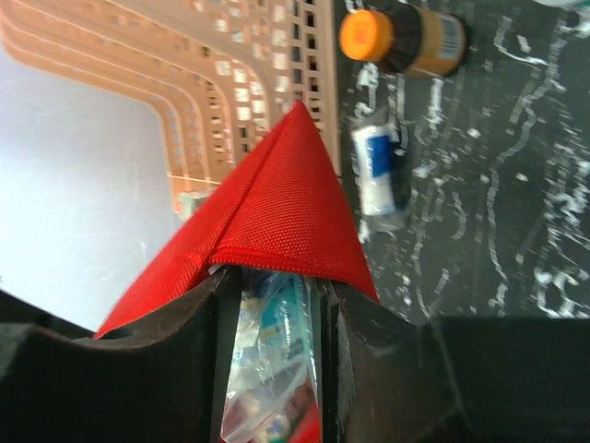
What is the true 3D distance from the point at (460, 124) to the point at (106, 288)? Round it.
roughly 61 cm
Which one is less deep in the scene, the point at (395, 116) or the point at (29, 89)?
the point at (395, 116)
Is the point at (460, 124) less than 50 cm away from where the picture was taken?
yes
